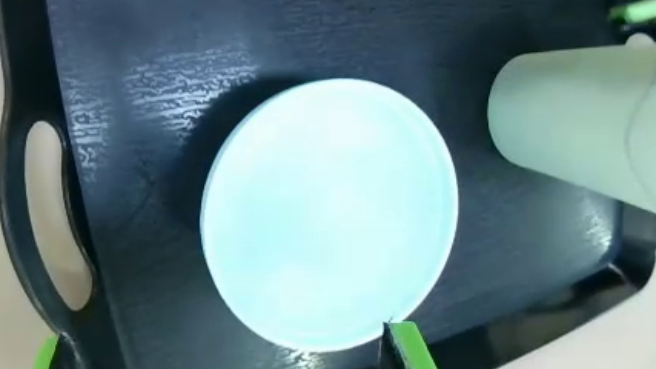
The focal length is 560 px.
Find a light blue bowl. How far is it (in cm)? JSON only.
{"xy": [331, 211], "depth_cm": 22.2}
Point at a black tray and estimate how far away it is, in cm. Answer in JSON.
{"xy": [172, 34], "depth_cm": 24.3}
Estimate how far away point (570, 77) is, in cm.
24.0
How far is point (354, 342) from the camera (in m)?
0.235
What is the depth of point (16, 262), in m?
0.206
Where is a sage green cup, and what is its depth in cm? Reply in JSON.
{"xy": [649, 136], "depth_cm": 18.7}
